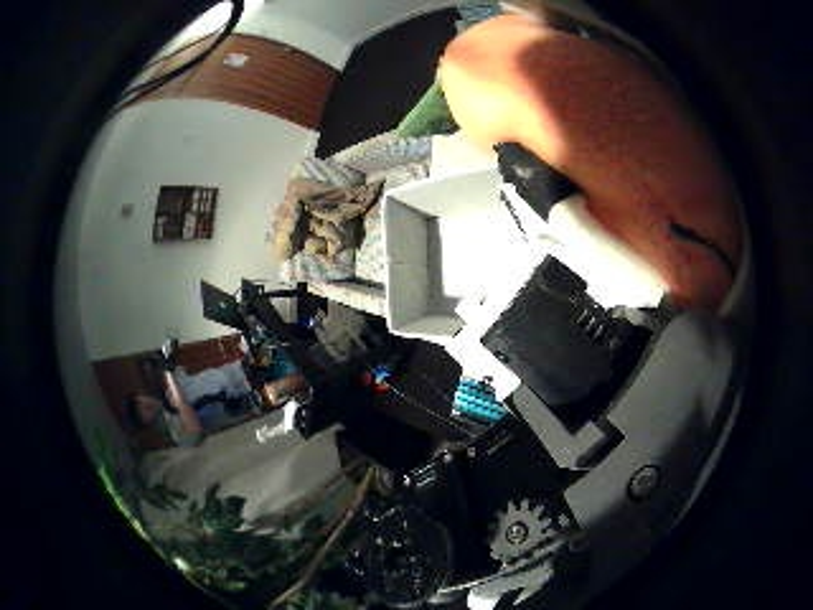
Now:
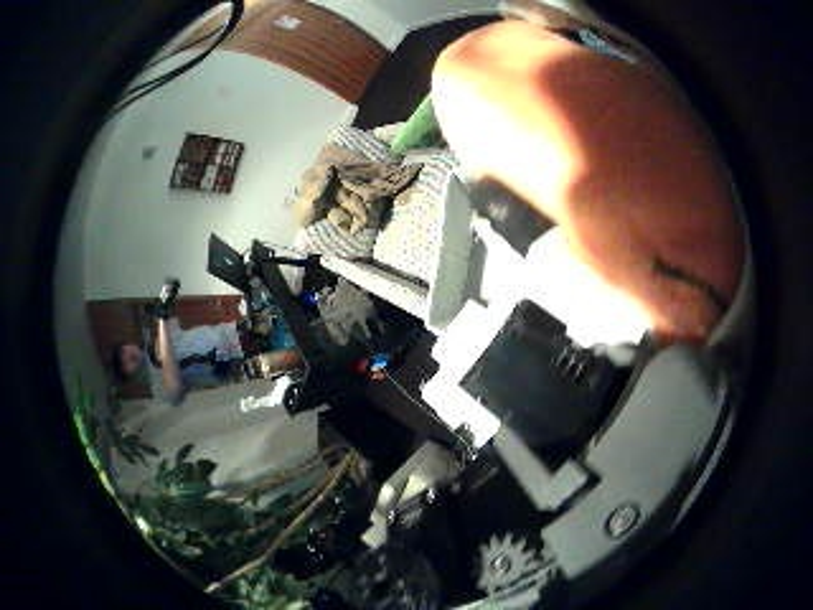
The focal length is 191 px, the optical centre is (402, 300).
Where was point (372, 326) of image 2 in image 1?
[367, 340]
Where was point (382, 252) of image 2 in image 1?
[363, 270]
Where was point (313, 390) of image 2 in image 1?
[320, 409]
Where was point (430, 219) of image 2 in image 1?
hidden
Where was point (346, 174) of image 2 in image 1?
[315, 203]
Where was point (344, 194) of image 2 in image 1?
[315, 223]
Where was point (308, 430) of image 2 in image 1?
[329, 452]
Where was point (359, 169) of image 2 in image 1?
[326, 196]
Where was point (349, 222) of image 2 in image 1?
[325, 248]
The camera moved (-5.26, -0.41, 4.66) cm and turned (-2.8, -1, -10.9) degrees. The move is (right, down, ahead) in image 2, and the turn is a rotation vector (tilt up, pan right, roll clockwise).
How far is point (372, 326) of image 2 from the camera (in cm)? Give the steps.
Match in image 1: (367, 340)
Lens distortion: small
Without the rotation = (367, 340) rotated by (2.8, 1, 10.9) degrees = (365, 323)
Shift in x = 365 − 372 = -7 px, too small to triangulate
Depth by eye ≈ 107.9 cm
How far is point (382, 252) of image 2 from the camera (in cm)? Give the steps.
Match in image 1: (363, 270)
Lens distortion: small
Without the rotation = (363, 270) rotated by (2.8, 1, 10.9) degrees = (373, 254)
Shift in x = 373 − 382 = -9 px, too small to triangulate
Depth by eye ≈ 99.8 cm
